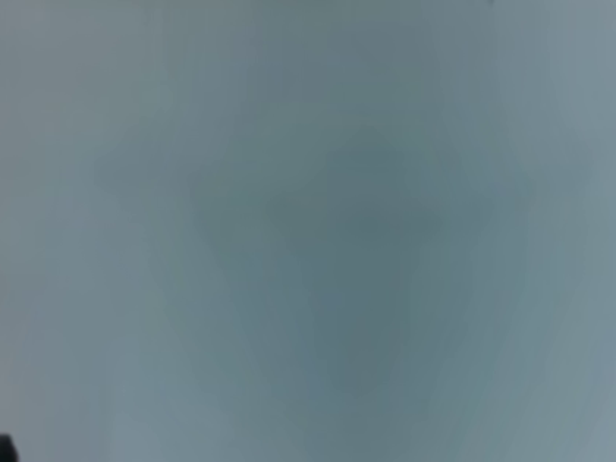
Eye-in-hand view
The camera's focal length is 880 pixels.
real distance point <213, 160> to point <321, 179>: 0.041 meters
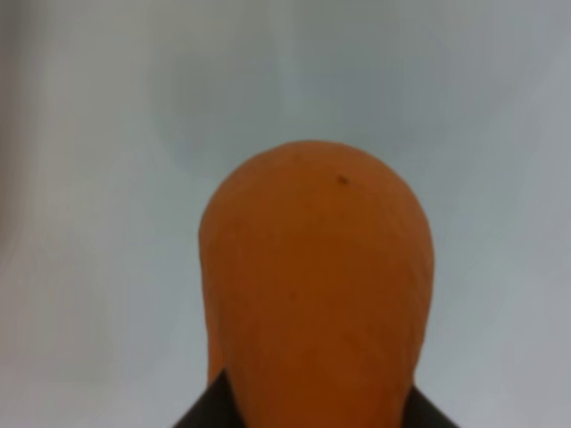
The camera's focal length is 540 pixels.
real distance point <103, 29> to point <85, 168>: 0.070 meters
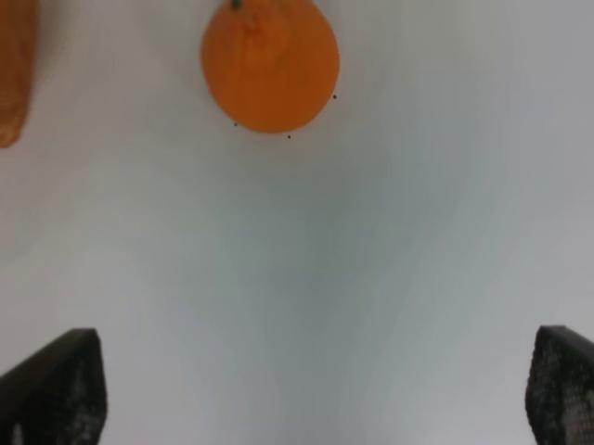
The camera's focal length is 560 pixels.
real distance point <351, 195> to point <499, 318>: 0.119 meters
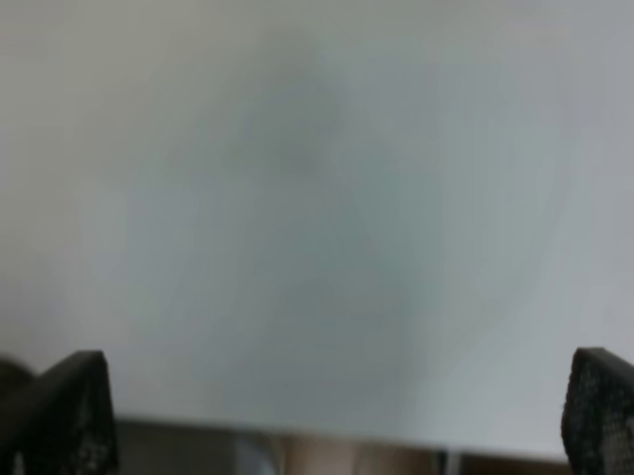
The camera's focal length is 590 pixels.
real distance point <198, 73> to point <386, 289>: 0.147 meters
